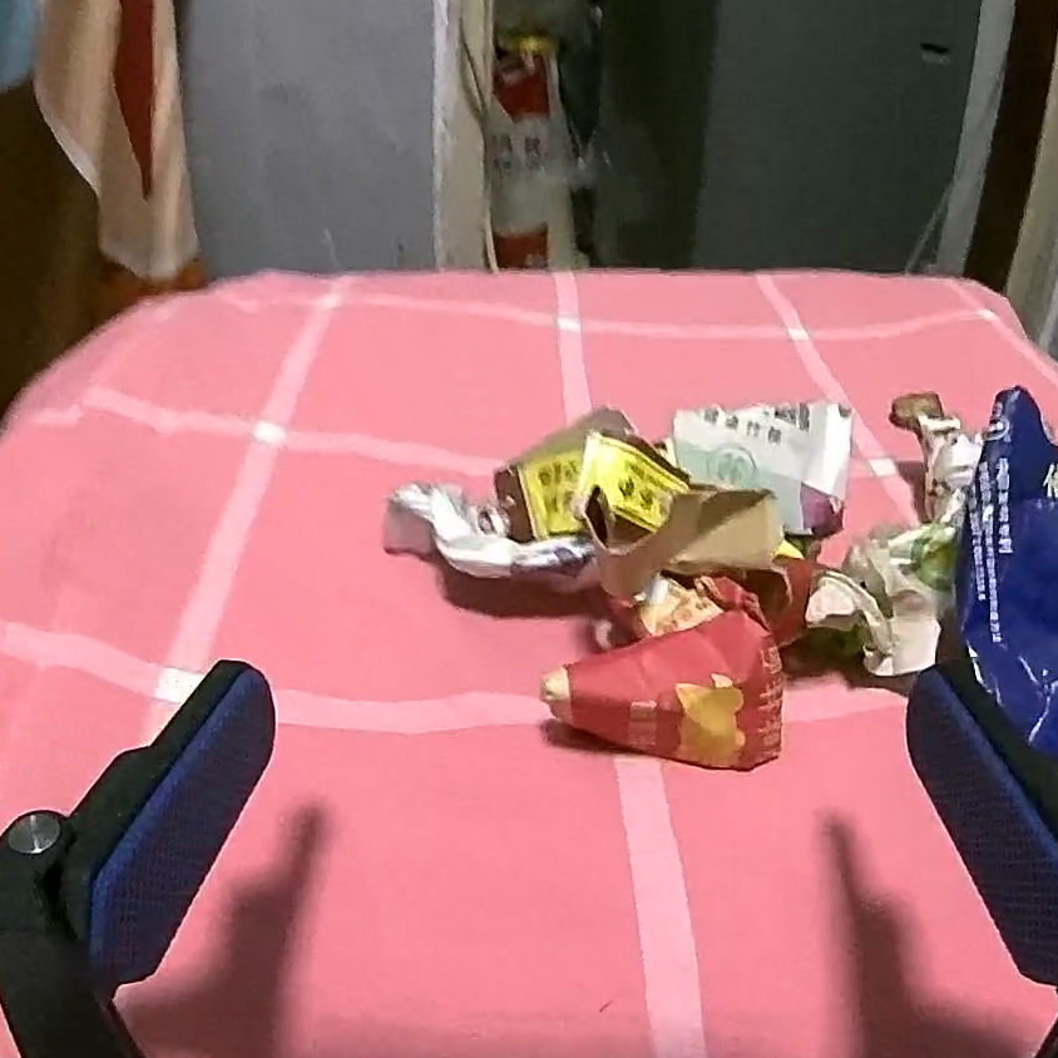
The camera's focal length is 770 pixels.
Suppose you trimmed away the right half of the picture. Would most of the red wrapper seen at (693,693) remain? no
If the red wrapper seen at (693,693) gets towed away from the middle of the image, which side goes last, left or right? left
